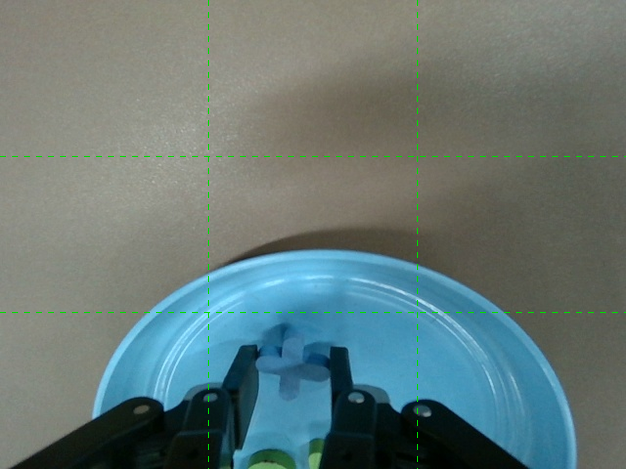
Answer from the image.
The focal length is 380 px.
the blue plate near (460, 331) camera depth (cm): 15.8
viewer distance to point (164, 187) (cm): 15.6
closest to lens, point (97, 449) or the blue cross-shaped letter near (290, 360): point (97, 449)
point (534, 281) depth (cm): 15.9
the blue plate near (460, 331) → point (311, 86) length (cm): 11.6
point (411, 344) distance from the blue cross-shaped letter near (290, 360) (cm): 5.5
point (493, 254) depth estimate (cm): 15.7
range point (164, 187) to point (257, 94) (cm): 5.4
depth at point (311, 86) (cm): 14.3
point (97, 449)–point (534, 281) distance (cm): 16.4
